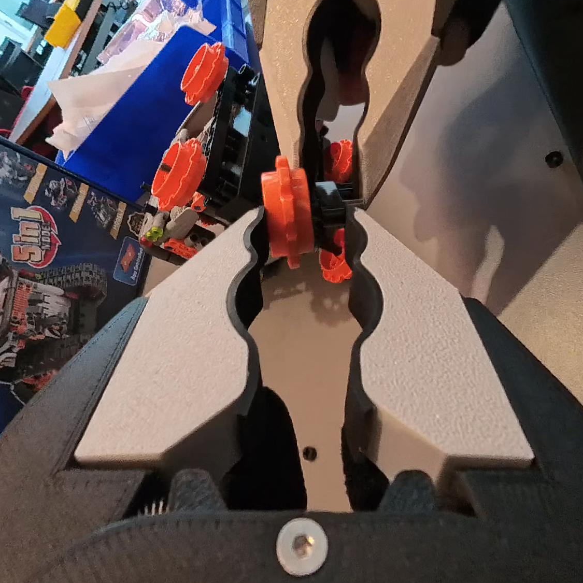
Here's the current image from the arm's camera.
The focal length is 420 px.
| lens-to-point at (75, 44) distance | 209.7cm. |
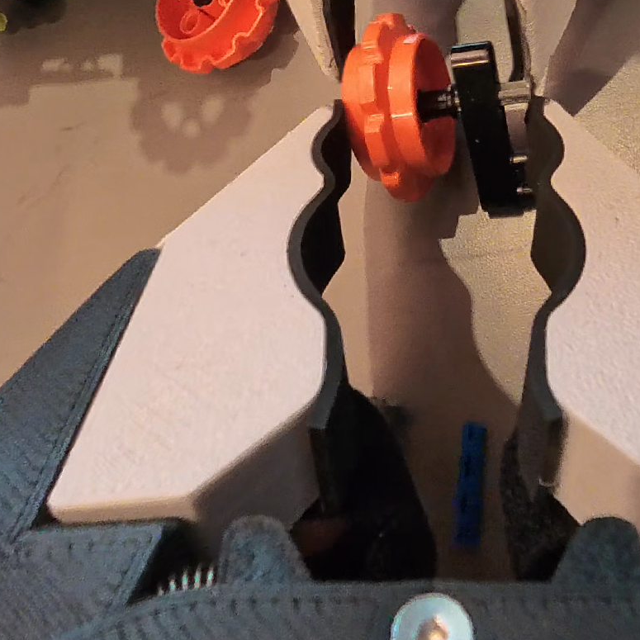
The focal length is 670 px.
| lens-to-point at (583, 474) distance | 7.0cm. |
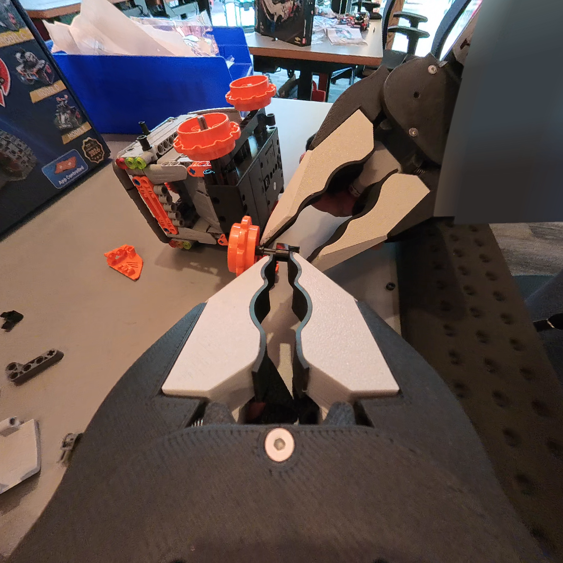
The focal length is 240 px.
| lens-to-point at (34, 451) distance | 14.8cm. |
